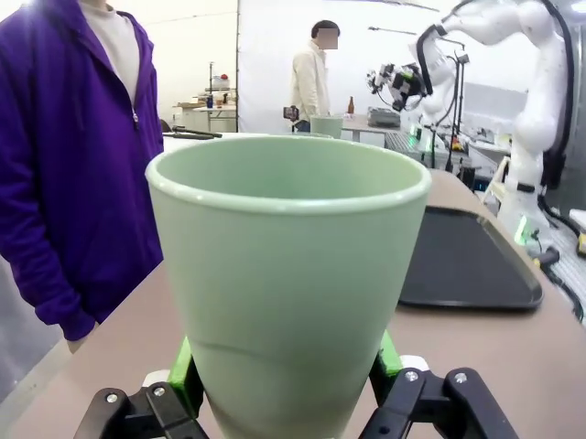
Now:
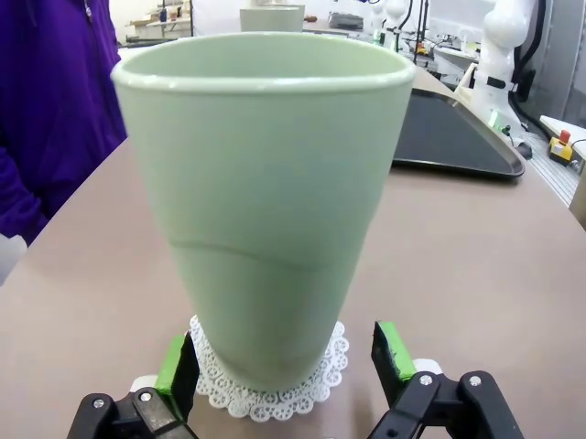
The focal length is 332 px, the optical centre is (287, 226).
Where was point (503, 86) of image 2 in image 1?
[532, 190]
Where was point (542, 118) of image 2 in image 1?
[571, 213]
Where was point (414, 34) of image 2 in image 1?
[449, 128]
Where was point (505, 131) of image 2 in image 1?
[534, 235]
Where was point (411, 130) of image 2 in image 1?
[437, 259]
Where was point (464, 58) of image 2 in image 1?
[497, 151]
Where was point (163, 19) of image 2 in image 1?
[209, 105]
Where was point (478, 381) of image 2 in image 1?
on the gripper
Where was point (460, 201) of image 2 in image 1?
[475, 341]
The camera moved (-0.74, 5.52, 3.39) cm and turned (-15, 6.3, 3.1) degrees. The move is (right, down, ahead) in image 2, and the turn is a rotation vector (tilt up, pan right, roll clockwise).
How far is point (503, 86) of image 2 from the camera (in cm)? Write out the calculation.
Match in image 1: (532, 190)
Lens distortion: too large to triangulate
Estimated depth ≈ 72.3 cm
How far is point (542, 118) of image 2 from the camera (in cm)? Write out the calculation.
Match in image 1: (571, 213)
Lens distortion: too large to triangulate
Estimated depth ≈ 93.0 cm
